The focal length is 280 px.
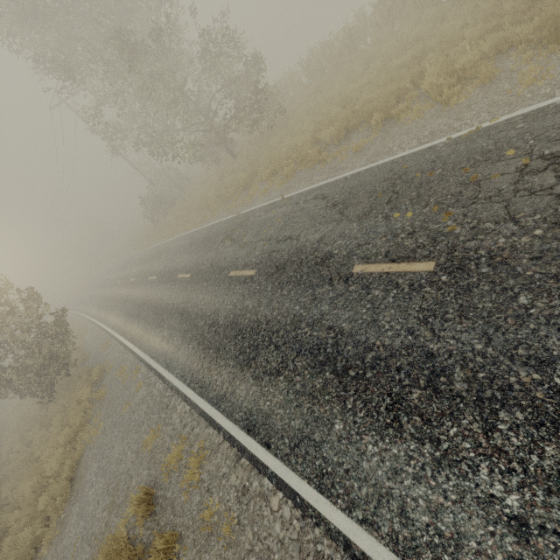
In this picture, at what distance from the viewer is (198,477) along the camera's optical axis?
537 centimetres

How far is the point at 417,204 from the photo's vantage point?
542 centimetres

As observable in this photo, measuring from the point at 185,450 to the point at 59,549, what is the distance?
526 cm

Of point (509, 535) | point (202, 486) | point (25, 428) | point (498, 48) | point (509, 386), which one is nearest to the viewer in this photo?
point (509, 535)

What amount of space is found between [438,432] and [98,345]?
18878mm

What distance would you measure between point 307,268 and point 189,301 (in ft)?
18.5

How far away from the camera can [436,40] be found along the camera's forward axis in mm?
9195

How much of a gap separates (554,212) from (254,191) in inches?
459

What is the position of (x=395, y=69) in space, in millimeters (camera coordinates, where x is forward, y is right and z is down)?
(11000, 4555, -8267)

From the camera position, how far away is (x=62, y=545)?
745 centimetres

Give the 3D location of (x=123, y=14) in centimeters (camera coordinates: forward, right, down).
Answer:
(1515, -845, -1437)

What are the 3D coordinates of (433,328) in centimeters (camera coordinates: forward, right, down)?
(380, 208, 66)

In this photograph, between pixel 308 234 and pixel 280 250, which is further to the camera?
pixel 280 250

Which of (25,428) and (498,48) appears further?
(25,428)

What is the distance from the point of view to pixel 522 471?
100 inches

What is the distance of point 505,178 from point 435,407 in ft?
12.4

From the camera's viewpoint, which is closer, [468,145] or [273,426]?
[273,426]

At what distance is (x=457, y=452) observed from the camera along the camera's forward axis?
9.60 ft

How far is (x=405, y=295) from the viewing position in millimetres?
4387

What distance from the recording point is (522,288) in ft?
11.0

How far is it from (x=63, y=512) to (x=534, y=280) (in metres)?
12.9

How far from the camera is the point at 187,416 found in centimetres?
674

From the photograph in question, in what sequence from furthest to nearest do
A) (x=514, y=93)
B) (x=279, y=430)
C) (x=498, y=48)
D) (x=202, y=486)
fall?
(x=498, y=48) → (x=514, y=93) → (x=202, y=486) → (x=279, y=430)
